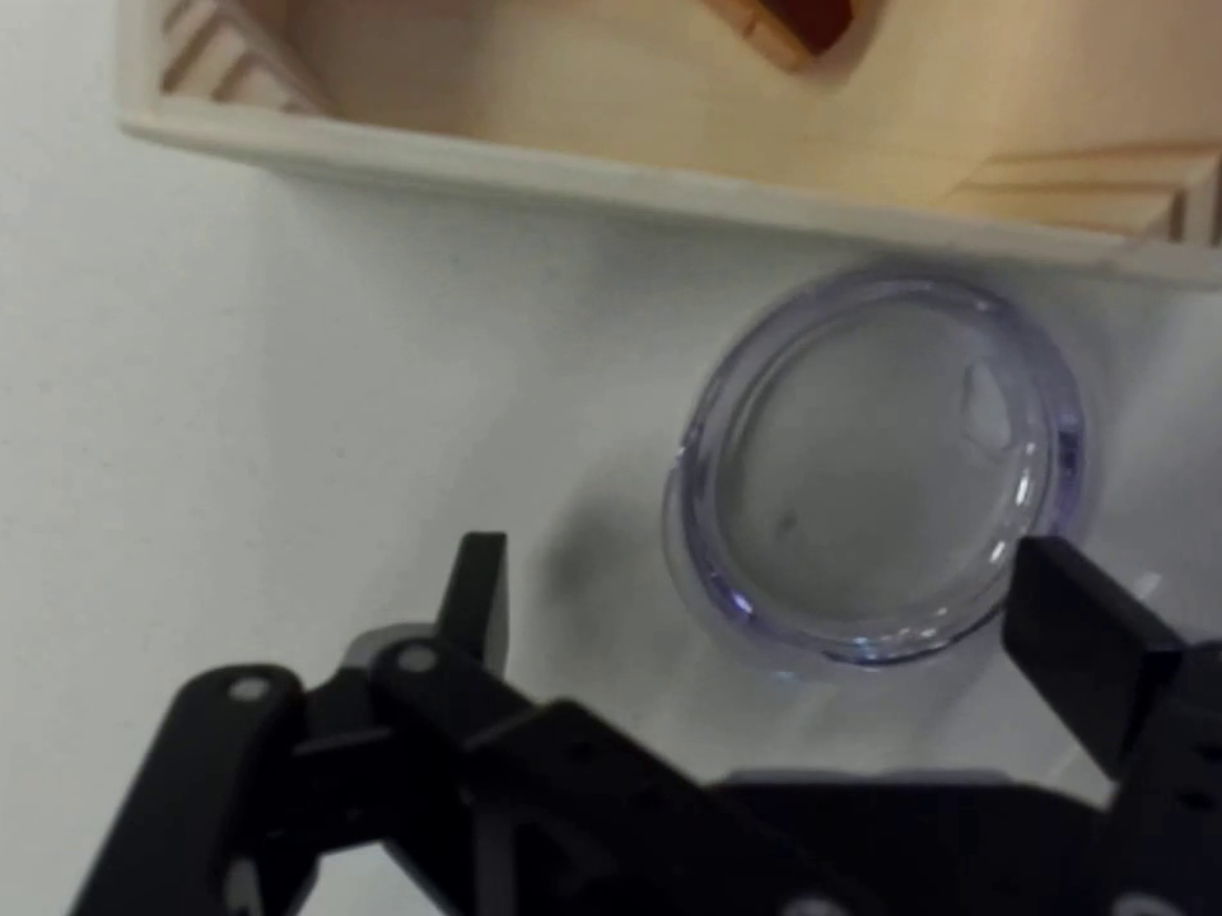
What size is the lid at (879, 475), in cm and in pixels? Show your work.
Actual size: about 7.7 cm
Edges: (820, 655), (945, 280)
Apparent size = sqrt((945 - 820)^2 + (655 - 280)^2) = 395 px
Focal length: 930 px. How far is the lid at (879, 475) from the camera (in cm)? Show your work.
Depth = focal length * actual size / apparent size = 930 * 7.7 / 395 = 18.1 cm
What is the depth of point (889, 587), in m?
0.189
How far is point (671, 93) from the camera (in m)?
0.160
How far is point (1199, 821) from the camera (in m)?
0.081
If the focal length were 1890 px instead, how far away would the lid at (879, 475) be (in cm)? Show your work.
Depth = focal length * actual size / apparent size = 1890 * 7.7 / 395 = 36.8 cm
